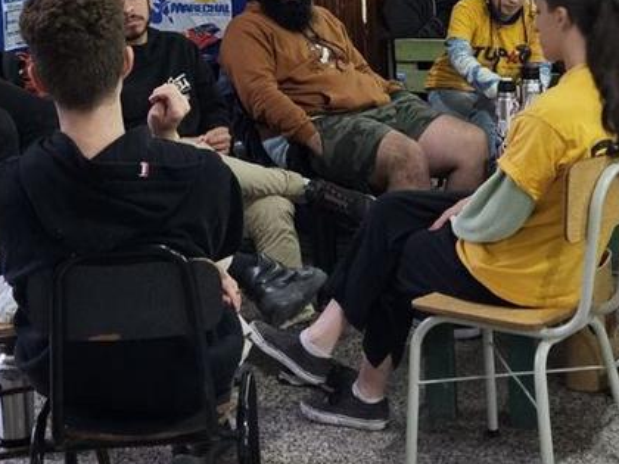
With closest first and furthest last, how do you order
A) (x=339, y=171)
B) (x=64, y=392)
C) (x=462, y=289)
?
1. (x=64, y=392)
2. (x=462, y=289)
3. (x=339, y=171)

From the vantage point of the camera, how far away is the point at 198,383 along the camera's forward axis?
261 cm

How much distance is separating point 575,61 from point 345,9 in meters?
2.12

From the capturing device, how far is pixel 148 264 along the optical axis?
249cm

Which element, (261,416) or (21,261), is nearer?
(21,261)

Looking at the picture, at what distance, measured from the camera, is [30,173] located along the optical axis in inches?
103

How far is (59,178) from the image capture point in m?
2.60

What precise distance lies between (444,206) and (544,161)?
51 centimetres

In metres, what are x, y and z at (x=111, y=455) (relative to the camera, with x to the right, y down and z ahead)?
(-0.48, 0.54, 3.61)

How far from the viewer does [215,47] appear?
5158 millimetres

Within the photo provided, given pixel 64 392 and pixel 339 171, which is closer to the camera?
pixel 64 392

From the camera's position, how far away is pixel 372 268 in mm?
3471

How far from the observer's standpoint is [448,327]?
140 inches

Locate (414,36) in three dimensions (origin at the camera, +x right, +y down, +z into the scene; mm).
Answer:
(395, -734, 5395)

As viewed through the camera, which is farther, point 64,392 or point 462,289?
point 462,289

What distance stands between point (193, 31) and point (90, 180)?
269cm

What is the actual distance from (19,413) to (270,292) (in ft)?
3.04

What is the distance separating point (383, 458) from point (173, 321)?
43.3 inches

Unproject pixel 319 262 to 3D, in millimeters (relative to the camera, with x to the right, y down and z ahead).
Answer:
(32, 99, 4765)

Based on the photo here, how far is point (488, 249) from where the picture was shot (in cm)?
322

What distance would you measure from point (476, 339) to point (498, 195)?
117cm

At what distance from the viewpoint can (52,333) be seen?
252cm

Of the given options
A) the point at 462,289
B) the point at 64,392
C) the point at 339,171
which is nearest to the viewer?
the point at 64,392
